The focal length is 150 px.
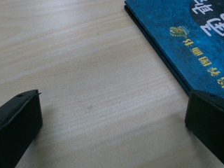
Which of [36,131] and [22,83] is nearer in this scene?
[36,131]

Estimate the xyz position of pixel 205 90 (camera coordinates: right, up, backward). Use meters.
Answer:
(0.062, -0.004, -0.106)

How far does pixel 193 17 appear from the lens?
0.478 feet

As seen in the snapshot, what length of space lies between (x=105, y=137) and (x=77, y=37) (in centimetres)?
8.6

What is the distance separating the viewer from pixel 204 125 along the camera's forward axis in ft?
0.241

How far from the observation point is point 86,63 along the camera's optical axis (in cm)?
11.8

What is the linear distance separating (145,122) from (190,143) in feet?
0.095

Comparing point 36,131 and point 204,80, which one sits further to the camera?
point 204,80

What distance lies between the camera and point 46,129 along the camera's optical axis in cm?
9.2

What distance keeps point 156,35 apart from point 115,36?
0.034 m

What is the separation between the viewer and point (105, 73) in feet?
0.375

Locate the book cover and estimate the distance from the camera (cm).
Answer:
(205, 45), 12.9 cm

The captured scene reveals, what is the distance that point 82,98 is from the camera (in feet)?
0.338

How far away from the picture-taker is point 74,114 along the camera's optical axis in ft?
0.319

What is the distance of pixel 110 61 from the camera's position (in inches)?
4.73

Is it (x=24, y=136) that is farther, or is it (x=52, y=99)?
(x=52, y=99)

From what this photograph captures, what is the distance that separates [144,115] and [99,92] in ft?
0.110

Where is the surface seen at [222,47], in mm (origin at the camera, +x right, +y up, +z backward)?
(89, 30, -129)
